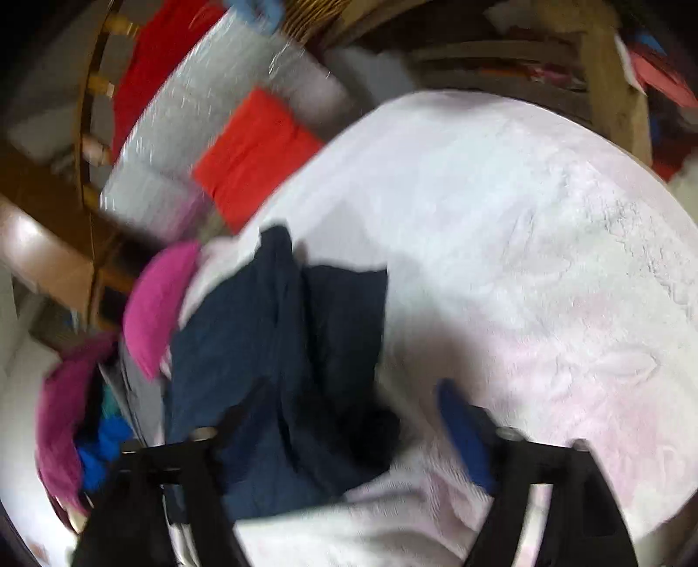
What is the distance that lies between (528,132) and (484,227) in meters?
0.160

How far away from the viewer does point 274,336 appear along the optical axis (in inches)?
9.45

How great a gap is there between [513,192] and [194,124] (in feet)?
3.246

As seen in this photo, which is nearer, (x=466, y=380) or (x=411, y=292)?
(x=466, y=380)

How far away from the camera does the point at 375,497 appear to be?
162 mm

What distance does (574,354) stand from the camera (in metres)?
0.127

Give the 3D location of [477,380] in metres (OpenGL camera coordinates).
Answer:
(0.084, -0.050, -0.165)

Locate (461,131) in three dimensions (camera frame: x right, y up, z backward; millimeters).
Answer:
(143, 234, -281)

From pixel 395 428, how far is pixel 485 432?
0.111 m

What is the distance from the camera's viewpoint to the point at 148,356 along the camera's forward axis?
1.834 feet

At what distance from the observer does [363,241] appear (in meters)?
0.306

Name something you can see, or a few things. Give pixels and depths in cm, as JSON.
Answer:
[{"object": "navy garment", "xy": [279, 349], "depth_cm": 21.7}]

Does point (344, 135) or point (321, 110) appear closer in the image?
point (344, 135)

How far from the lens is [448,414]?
9.2 centimetres

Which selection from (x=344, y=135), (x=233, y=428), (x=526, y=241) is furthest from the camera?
(x=344, y=135)

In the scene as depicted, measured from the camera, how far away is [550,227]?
0.167 meters

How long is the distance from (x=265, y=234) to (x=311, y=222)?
0.370 feet

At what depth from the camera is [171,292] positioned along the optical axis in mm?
582
